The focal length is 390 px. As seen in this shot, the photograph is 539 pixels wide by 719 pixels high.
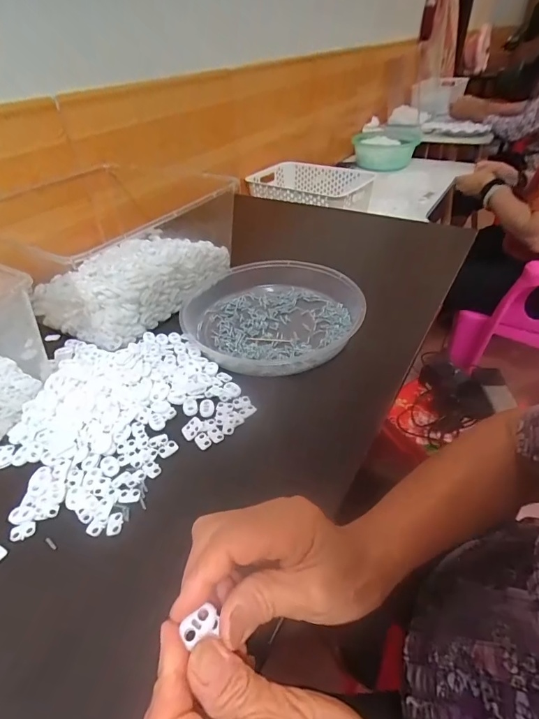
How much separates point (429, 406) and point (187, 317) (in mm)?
564

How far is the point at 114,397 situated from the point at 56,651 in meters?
0.218

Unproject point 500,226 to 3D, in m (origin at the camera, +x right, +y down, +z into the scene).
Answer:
(0.693, -0.398, 1.168)

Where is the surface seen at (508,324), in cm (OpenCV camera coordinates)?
(63.0, -9.1, 102.7)

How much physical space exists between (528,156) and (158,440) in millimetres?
1929

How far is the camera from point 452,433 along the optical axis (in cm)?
75.9

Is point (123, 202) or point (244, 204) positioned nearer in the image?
point (123, 202)

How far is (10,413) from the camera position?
1.376ft

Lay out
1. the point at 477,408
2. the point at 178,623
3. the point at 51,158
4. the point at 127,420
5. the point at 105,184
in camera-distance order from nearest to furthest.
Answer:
the point at 178,623 → the point at 127,420 → the point at 51,158 → the point at 105,184 → the point at 477,408

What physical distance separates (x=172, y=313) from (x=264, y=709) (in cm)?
46.6

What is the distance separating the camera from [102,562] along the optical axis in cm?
33.0

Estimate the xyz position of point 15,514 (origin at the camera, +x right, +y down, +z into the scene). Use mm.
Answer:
(-215, 131, 330)

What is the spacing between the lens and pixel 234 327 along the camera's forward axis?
0.526 metres

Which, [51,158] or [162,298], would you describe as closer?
[162,298]

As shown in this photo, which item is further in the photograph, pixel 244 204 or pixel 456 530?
pixel 244 204

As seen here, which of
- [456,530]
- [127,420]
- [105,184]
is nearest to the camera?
[456,530]

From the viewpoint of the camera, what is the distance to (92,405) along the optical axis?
0.408 metres

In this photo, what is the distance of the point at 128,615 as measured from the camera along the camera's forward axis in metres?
0.320

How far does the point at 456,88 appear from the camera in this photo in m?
2.046

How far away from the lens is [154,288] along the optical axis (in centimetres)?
50.9

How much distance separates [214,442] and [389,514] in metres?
0.179

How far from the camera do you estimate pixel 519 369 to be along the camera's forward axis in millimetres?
1508

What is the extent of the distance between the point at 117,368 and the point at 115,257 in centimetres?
18.5
